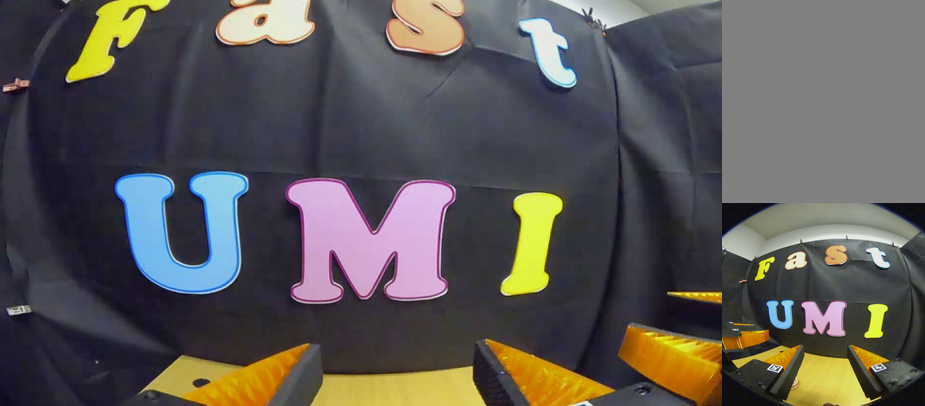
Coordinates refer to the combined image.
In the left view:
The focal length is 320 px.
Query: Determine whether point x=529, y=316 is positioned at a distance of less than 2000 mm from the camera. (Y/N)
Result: Y
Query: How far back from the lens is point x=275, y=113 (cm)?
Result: 61.5 cm
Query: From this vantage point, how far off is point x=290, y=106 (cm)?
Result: 61.4 cm
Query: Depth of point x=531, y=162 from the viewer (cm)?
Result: 63.2 cm
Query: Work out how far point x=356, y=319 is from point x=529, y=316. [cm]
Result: 43.3 cm
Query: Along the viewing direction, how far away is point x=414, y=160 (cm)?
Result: 64.7 cm
